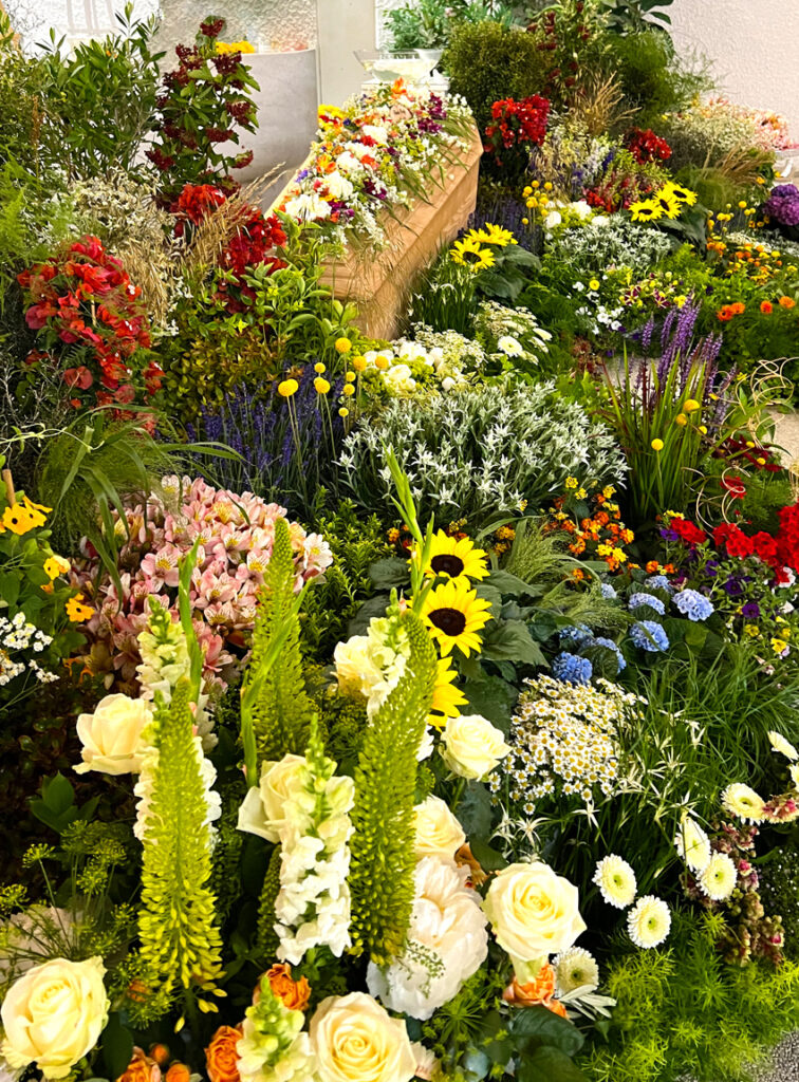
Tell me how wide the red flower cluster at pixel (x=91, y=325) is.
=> The red flower cluster at pixel (x=91, y=325): about 337 millimetres.
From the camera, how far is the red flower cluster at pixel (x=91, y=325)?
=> Maybe 3165 millimetres.
